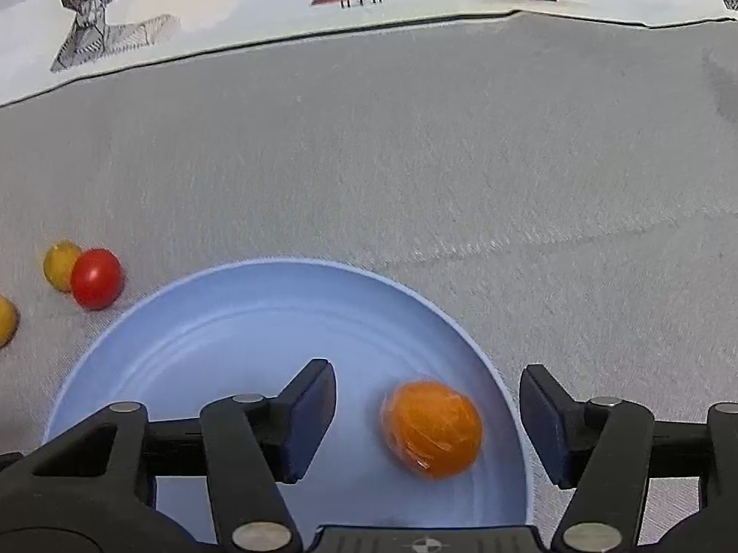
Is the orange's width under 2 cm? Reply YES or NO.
NO
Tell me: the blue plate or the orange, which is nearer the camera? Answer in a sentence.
The orange sits closer.
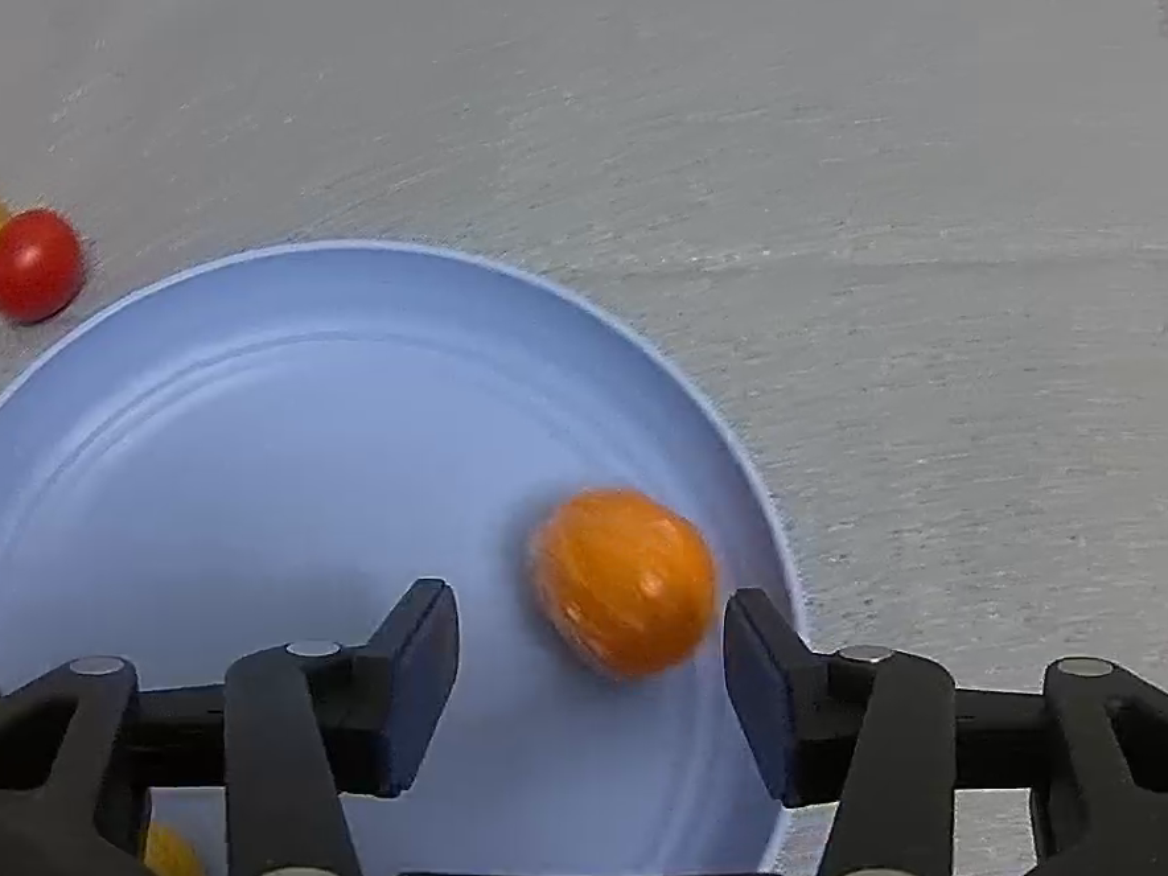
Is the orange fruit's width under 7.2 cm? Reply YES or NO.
YES
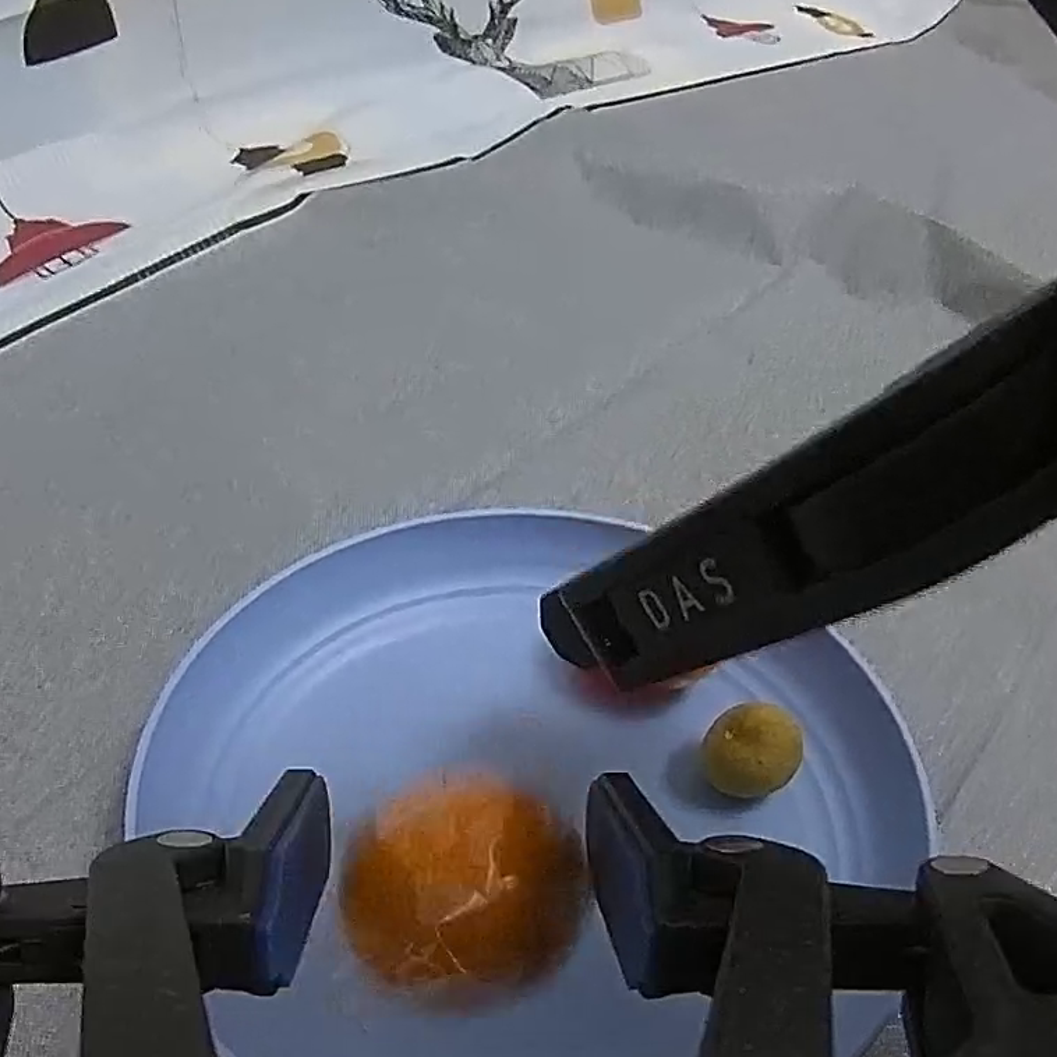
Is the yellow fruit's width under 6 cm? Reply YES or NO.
YES
